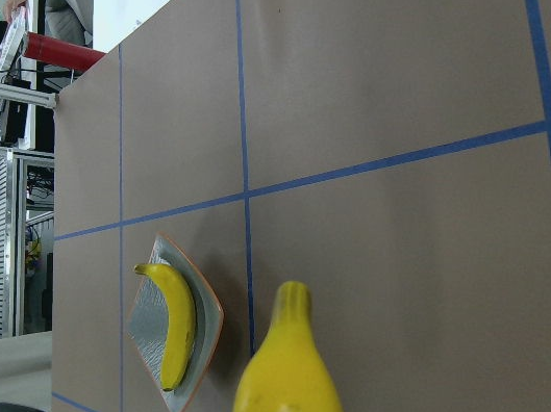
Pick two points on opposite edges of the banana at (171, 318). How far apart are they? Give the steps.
Real size: about 16.3 cm
Edges: (159, 264), (184, 373)
Apparent size = sqrt((184 - 159)^2 + (373 - 264)^2) = 112 px
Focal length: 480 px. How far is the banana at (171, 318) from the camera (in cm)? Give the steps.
Distance from the camera = focal length * real size / apparent size = 480 * 16.3 / 112 = 69.9 cm
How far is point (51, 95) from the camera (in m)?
1.332
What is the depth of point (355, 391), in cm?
54.2
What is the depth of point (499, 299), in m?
0.431
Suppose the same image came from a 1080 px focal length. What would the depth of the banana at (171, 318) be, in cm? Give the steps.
Distance from the camera = focal length * real size / apparent size = 1080 * 16.3 / 112 = 157.2 cm
